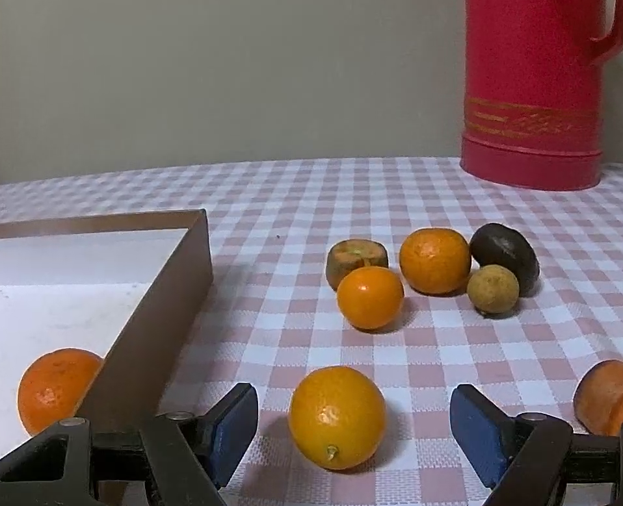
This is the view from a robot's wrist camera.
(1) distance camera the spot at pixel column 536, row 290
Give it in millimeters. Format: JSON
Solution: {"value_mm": 249}
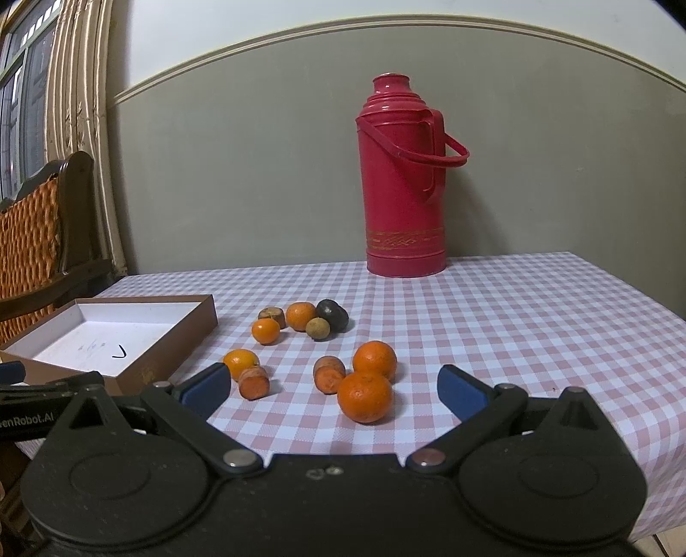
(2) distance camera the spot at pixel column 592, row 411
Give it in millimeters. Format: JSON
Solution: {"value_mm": 63}
